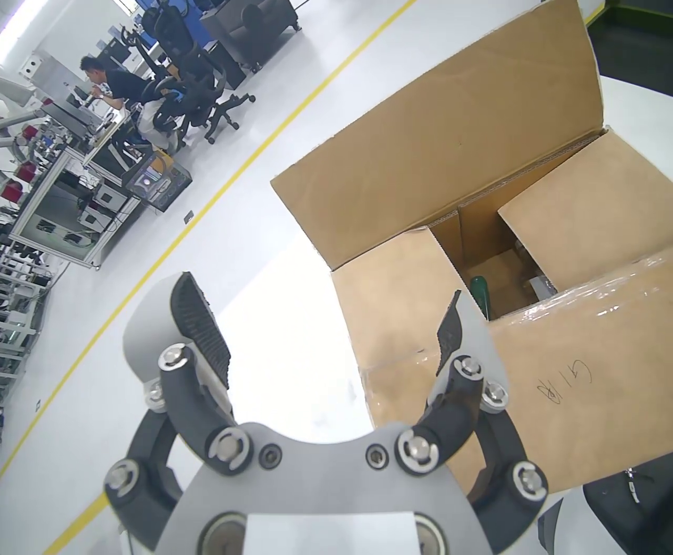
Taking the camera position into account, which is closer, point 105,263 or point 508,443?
point 508,443

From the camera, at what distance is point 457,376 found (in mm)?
79

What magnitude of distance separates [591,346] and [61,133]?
359.9 centimetres

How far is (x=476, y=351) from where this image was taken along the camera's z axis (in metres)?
0.09

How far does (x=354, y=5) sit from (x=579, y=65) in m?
3.38

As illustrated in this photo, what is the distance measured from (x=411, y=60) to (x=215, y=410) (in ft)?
7.31

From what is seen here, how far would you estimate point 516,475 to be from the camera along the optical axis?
0.204ft

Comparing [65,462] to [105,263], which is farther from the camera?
[105,263]

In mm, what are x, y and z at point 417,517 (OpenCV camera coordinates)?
(19, 51, 51)

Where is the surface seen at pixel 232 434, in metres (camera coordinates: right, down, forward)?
(-0.024, 0.039, 0.061)

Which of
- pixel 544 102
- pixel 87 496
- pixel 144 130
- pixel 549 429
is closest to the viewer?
pixel 549 429

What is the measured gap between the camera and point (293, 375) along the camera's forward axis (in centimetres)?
45.2

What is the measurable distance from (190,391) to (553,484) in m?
0.22

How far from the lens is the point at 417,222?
0.27m

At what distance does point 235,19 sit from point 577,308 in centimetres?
362.6

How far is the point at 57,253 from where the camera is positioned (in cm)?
242.8

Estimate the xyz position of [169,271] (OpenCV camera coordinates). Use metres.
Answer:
(-1.263, -0.068, 1.972)

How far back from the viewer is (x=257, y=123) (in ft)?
7.35

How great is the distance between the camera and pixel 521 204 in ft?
0.81

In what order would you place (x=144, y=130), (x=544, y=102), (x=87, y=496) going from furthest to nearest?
1. (x=144, y=130)
2. (x=87, y=496)
3. (x=544, y=102)

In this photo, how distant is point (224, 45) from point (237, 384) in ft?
11.94

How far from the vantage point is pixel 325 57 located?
2.16 metres

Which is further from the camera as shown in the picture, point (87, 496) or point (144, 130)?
point (144, 130)
